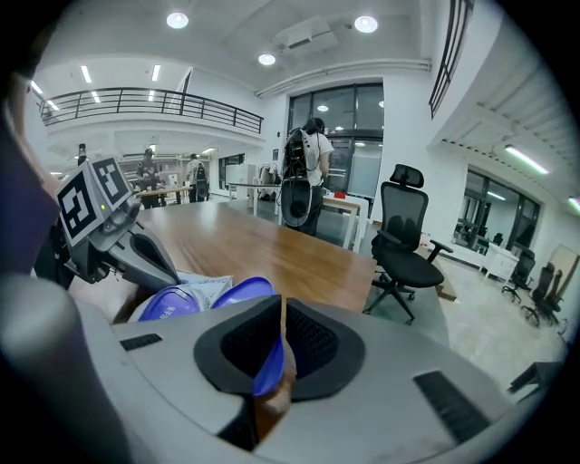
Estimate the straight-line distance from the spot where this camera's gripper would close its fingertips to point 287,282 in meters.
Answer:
0.124

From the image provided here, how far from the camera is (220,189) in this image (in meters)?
6.326

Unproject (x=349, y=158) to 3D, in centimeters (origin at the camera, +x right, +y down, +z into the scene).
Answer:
(187.2, -217.4, 361.8)

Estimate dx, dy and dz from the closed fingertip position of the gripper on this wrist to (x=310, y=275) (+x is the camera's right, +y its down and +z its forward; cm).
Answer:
(5.1, 3.1, 13.8)

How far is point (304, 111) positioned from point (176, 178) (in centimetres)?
494.1

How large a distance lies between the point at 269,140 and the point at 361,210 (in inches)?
201.87

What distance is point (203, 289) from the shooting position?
0.154 meters

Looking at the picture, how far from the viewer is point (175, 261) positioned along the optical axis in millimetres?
237

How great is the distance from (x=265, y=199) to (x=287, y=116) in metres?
3.327

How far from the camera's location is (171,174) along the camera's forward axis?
11.523 feet

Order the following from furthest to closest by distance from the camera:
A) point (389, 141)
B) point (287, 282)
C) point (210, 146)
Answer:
point (210, 146) > point (389, 141) > point (287, 282)

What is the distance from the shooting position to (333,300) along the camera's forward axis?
0.191 metres

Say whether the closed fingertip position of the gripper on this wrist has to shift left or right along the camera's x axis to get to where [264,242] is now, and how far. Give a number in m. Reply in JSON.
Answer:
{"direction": "left", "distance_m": 0.054}

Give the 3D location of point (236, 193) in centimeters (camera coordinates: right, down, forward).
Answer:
(-216.9, -161.1, 564.3)

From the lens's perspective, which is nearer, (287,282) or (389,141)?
(287,282)

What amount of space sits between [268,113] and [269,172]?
248.7 cm

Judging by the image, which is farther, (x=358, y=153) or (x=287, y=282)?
(x=358, y=153)

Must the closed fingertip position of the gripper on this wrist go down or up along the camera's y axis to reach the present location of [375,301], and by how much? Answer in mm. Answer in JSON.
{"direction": "down", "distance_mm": 552}

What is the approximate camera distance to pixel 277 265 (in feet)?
0.876

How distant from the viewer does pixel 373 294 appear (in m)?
1.138

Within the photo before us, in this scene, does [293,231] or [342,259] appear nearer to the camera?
[342,259]

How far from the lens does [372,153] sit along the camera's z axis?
3.201 metres

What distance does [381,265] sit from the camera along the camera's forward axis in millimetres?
852

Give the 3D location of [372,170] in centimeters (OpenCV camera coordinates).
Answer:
(241.3, -169.5, 333.7)

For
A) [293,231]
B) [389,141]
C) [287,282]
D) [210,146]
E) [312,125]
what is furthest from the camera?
[210,146]

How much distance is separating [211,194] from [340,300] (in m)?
7.540

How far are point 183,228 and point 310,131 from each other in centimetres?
129.0
